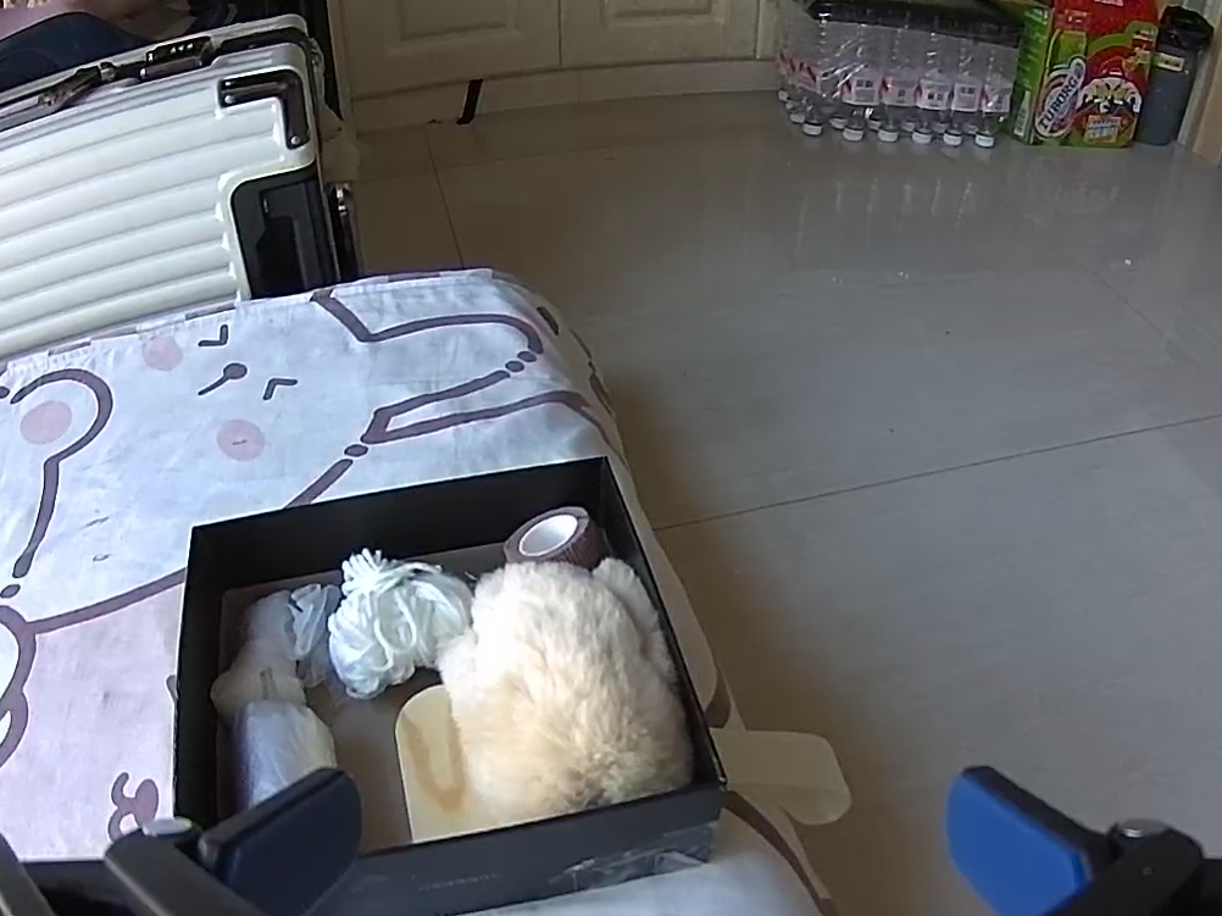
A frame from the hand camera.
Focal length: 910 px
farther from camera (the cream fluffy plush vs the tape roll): tape roll
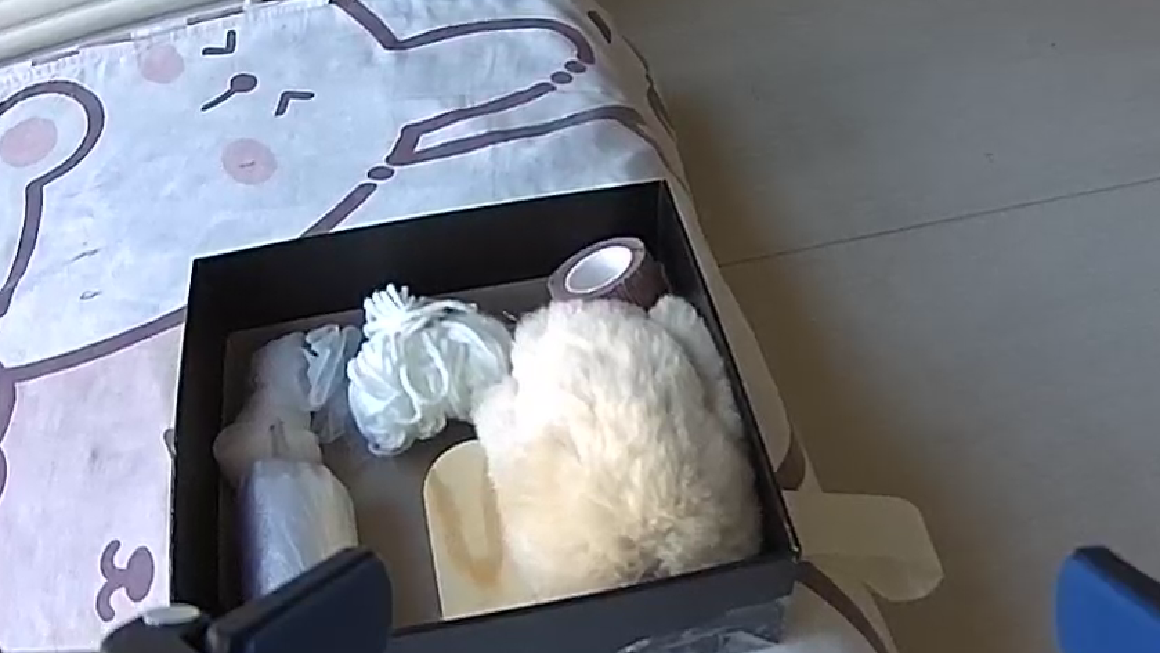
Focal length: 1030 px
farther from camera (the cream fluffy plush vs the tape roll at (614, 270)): tape roll
